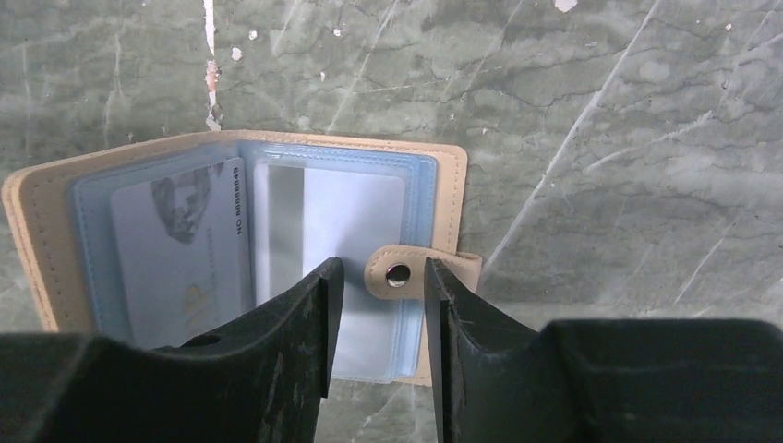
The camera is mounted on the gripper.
> If this photo were flipped left-to-right, on which side would the card holder near (39, 188) appear, right or left?
right
> Where would you grab the white credit card near (177, 212), its right or left side, to pull it in toward the middle of the image?
right
